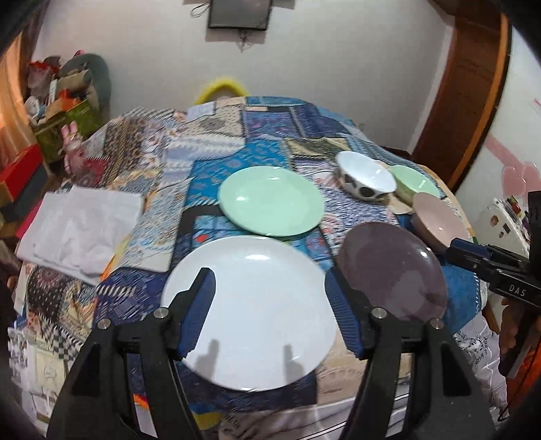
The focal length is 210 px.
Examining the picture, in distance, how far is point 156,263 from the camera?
259 millimetres

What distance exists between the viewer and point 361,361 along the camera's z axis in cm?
18.1

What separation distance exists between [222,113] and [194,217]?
1.970ft

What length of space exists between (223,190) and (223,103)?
2.090 ft

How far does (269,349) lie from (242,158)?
1.271ft

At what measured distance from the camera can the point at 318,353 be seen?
0.178m

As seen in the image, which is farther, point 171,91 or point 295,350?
point 171,91

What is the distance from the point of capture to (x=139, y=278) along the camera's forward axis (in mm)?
232

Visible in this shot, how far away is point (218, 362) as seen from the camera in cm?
16.3

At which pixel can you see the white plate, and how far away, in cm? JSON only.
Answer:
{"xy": [250, 305], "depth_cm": 22.6}

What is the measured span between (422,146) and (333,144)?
203.5cm

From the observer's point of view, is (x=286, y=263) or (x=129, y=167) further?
(x=129, y=167)

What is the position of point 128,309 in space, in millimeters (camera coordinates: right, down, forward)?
(-178, 113, 202)

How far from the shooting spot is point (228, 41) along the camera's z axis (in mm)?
1038

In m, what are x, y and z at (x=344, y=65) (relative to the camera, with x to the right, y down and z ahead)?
(0.607, -1.263, 1.295)

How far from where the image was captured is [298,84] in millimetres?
1397

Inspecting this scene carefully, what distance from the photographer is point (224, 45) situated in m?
1.050

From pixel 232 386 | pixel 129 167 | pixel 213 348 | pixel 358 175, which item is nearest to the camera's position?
pixel 232 386
